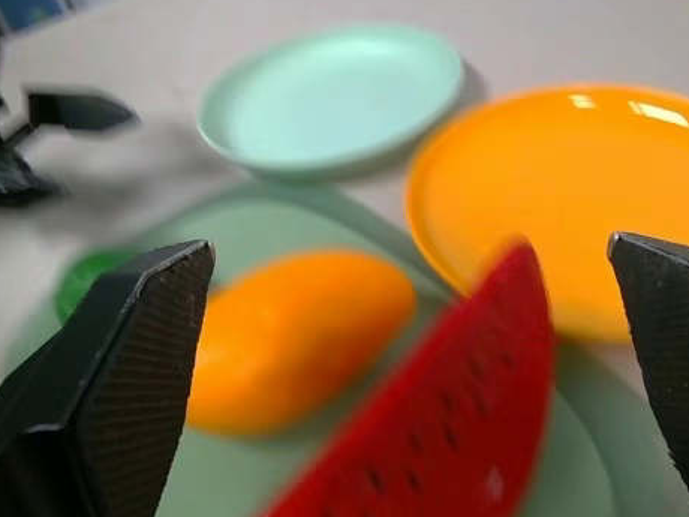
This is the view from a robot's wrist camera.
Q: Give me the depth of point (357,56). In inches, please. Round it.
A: 18 inches from the camera.
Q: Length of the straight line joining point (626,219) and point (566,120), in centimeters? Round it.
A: About 9 centimeters.
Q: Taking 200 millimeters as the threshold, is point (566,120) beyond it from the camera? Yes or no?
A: yes
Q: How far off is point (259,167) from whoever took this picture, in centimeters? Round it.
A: I'd estimate 36 centimeters.
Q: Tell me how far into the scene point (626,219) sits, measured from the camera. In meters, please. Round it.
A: Estimated at 0.28 meters.
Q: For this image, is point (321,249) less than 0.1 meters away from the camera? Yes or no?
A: no
